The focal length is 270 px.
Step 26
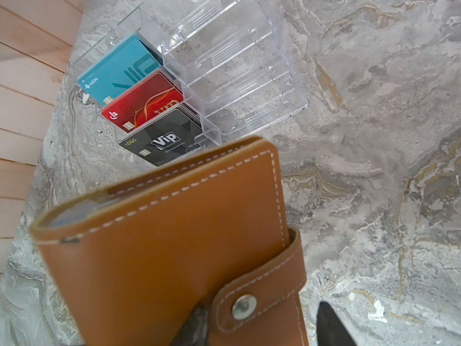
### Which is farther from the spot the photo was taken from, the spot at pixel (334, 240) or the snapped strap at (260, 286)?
The spot at pixel (334, 240)

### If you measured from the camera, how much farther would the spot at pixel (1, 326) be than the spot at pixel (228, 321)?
Approx. 15.3 inches

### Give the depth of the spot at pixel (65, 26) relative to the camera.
Approx. 22.9 inches

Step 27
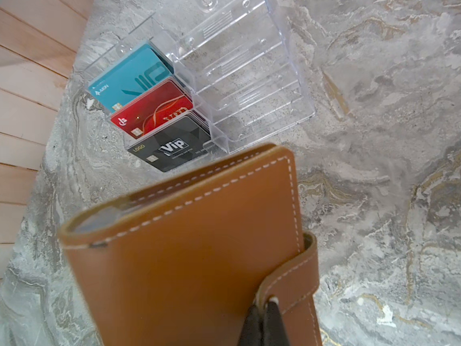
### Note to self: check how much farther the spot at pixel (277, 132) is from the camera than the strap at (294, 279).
Approx. 6.2 inches

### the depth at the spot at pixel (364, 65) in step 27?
Approx. 8.9 inches

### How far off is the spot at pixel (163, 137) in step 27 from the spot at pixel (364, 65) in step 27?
Approx. 8.0 inches

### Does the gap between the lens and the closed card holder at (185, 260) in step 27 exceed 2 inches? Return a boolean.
True

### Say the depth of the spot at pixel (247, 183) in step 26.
Approx. 3.6 inches

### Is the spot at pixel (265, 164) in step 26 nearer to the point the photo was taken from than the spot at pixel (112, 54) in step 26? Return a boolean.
True

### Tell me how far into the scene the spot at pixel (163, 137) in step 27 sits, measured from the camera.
Approx. 11.2 inches

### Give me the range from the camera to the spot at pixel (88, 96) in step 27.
Approx. 19.1 inches

